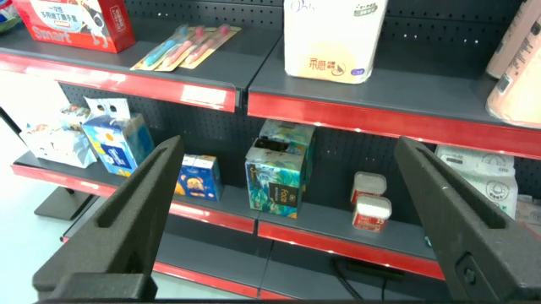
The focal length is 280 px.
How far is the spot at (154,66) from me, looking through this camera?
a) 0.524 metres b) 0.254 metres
a) 0.524 metres

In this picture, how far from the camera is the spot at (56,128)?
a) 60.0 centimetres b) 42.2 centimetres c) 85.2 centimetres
c) 85.2 centimetres

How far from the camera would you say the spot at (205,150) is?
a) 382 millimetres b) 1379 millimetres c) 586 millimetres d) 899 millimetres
d) 899 millimetres

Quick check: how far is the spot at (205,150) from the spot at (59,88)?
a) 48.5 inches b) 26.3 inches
b) 26.3 inches

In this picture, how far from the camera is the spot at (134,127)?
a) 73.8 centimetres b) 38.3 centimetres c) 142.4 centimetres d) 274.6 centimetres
a) 73.8 centimetres

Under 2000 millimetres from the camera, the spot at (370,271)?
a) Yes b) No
a) Yes

